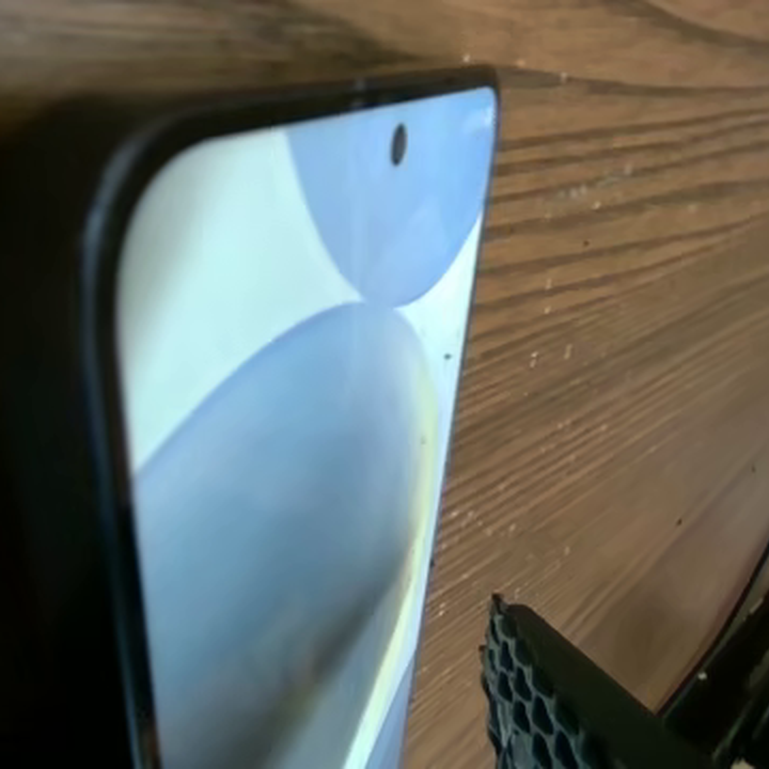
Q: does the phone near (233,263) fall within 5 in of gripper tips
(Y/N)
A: Y
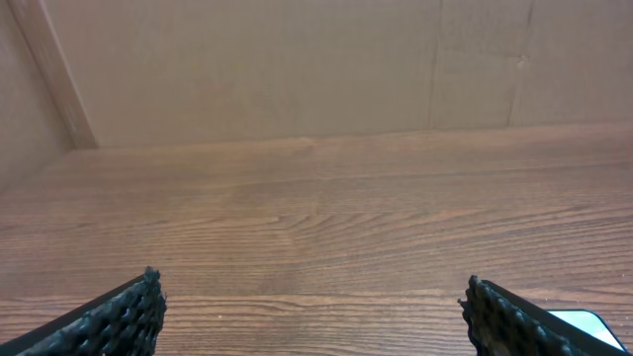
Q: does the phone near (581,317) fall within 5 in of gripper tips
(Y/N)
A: N
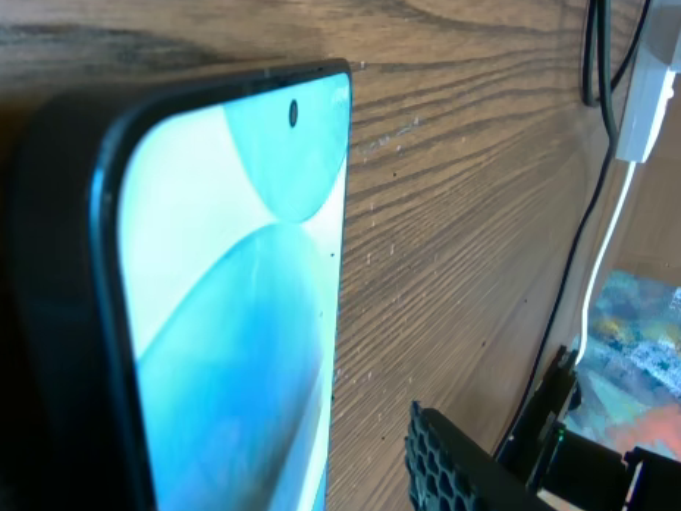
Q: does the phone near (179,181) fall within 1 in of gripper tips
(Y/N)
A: N
